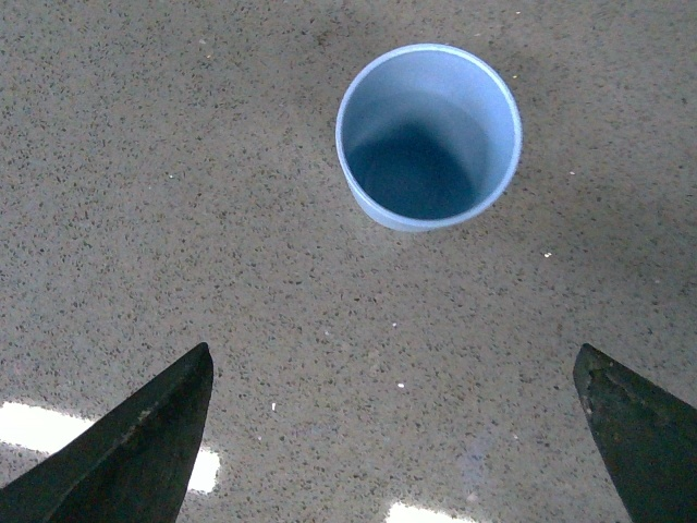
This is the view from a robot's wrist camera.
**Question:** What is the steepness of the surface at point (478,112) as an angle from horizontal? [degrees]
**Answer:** Approximately 87°.

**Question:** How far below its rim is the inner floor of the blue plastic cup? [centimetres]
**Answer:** Approximately 10.1 centimetres.

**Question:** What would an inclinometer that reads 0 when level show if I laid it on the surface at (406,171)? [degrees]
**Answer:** Approximately 1°.

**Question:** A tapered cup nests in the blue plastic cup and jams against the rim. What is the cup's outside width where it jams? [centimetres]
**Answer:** Approximately 7.5 centimetres.

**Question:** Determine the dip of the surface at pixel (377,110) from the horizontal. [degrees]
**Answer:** Approximately 87°.

